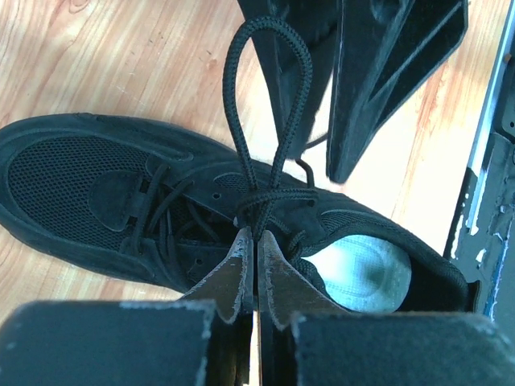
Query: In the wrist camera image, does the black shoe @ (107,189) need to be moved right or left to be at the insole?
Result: right
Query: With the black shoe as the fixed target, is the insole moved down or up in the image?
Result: up
